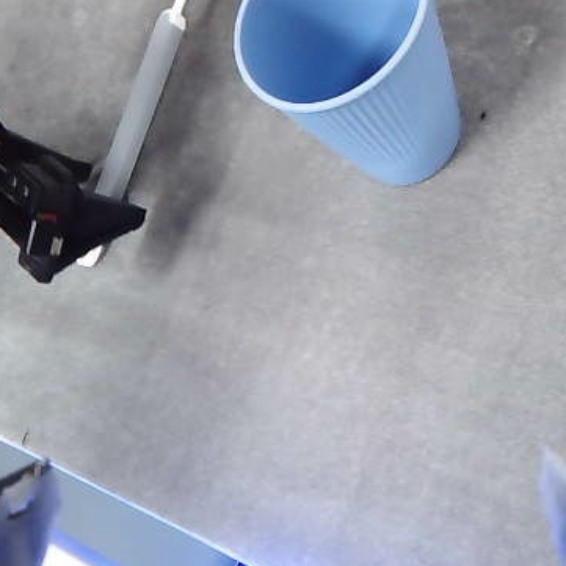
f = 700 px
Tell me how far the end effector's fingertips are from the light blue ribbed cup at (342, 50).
27.5 centimeters.
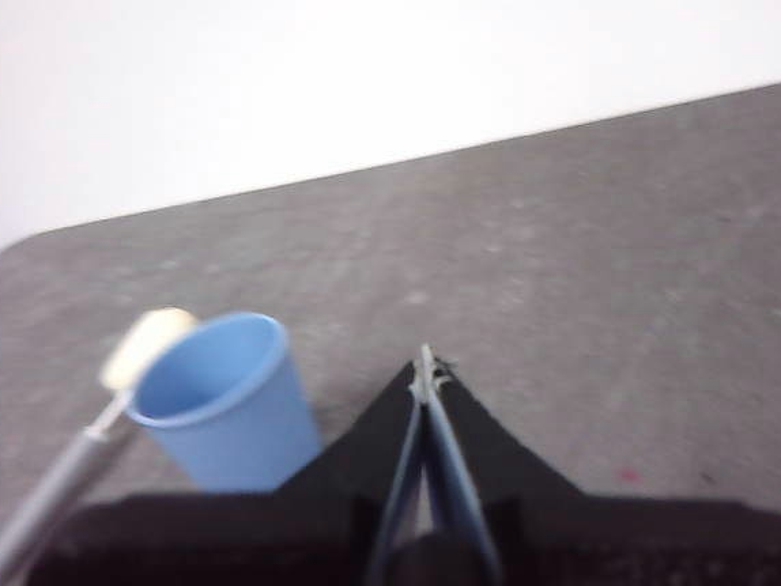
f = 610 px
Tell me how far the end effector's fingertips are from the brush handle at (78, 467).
40.9 centimeters.
